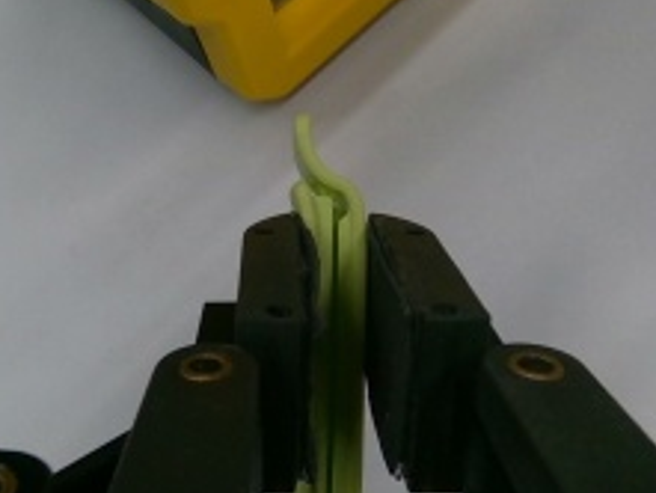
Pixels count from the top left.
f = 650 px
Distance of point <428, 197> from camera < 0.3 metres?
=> yes
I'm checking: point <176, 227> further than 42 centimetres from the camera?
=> no
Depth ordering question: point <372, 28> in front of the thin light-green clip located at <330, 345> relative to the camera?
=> no
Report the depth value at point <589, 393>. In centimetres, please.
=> Roughly 6.8 centimetres.
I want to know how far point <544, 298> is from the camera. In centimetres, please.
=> I'd estimate 17.6 centimetres.
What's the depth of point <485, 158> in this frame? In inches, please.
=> 7.6 inches.
